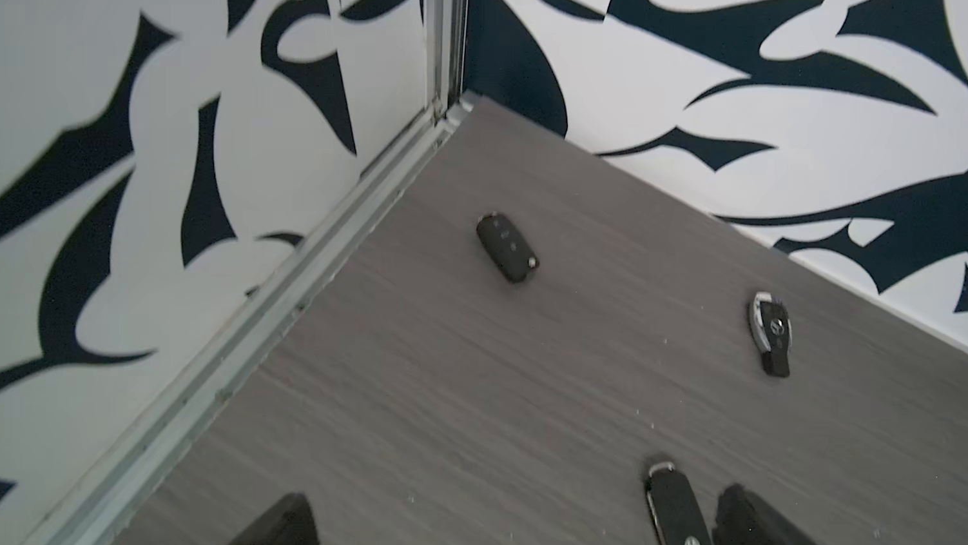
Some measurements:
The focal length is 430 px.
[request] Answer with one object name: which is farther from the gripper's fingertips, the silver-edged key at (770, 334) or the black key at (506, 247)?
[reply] The silver-edged key.
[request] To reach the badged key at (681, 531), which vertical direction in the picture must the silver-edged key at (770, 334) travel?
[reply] Down.
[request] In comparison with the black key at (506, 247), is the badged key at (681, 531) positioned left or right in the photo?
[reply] Right.
